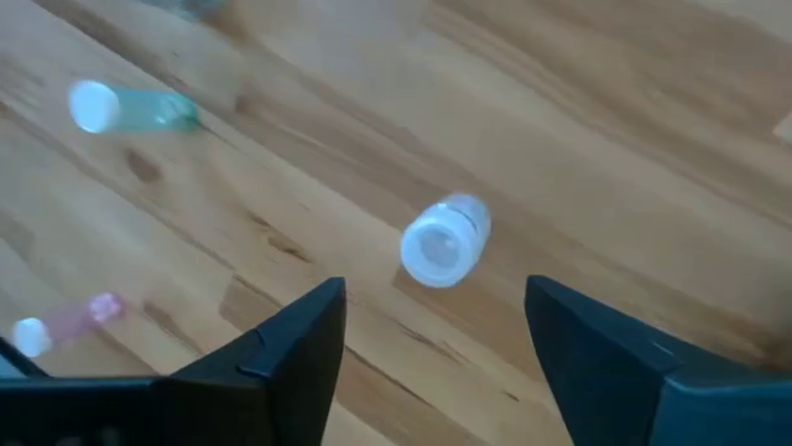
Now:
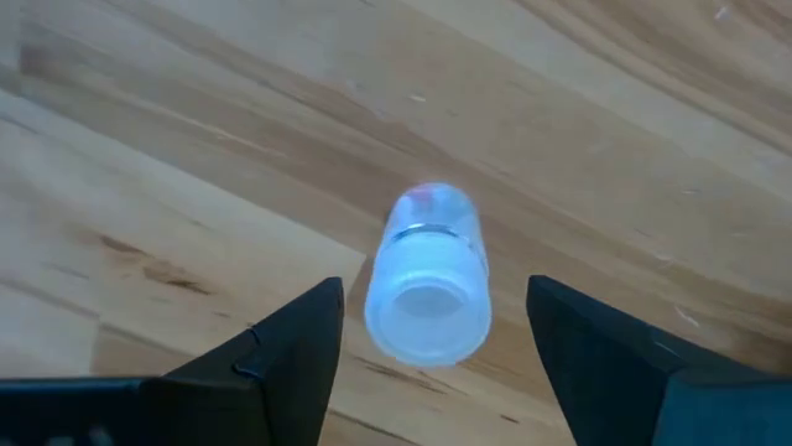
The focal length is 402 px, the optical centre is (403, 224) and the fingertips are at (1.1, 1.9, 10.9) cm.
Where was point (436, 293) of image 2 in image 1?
[440, 232]
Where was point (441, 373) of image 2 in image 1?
[456, 343]
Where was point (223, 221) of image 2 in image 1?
[324, 208]
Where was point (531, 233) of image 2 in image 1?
[528, 236]
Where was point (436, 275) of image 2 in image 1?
[442, 224]
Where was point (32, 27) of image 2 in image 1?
[247, 86]
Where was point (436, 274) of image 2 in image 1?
[443, 223]
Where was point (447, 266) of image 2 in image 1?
[451, 220]
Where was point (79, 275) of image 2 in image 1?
[228, 238]
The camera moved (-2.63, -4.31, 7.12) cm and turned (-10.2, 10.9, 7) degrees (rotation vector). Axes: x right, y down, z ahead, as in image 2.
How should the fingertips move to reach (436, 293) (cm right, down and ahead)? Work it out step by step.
Match in image 1: (440, 232)
Lens distortion: small
With the camera's turn undone = (440, 232) rotated by (10.2, -10.9, -7) degrees = (360, 160)
Parallax in y = 160 - 293 = -133 px
Pixels from centre = 160 - 224 = -64 px
Depth = (focal length * move down - pixels from centre * move ahead) / parallax = (402 * (-4.31) - (-64) * 7.12) / (-133) = (-1732.62 - (-455.68)) / (-133) = -1276.94 / (-133) = 9.6 cm
Right of the camera = (x - centre x) * depth / focal length = (436 - 403) * 9.6 / 402 = 0.8 cm
Down from the camera = (y - centre y) * depth / focal length = (293 - 224) * 9.6 / 402 = 1.6 cm
Offset = (right, down, depth) - fingertips = (0.8, 1.6, 9.6) - (1.1, 1.9, 10.9) = (-0.3, -0.3, -1.3) cm
Between the fingers? yes
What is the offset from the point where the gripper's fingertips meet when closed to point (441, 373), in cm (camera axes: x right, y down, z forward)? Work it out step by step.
Match in image 1: (456, 343)
Lens distortion: small
With the camera's turn undone = (456, 343) rotated by (10.2, -10.9, -7) degrees = (388, 265)
Parallax in y = 265 - 373 = -108 px
Pixels from centre = 265 - 224 = 41 px
Depth = (focal length * move down - pixels from centre * move ahead) / parallax = (402 * (-4.31) - 41 * 7.12) / (-108) = (-1732.62 - 291.92) / (-108) = -2024.54 / (-108) = 18.7 cm
Right of the camera = (x - centre x) * depth / focal length = (441 - 403) * 18.7 / 402 = 1.8 cm
Down from the camera = (y - centre y) * depth / focal length = (373 - 224) * 18.7 / 402 = 6.9 cm
Offset = (right, down, depth) - fingertips = (1.8, 6.9, 18.7) - (1.1, 1.9, 10.9) = (0.7, 5.0, 7.8) cm
Between the fingers? no
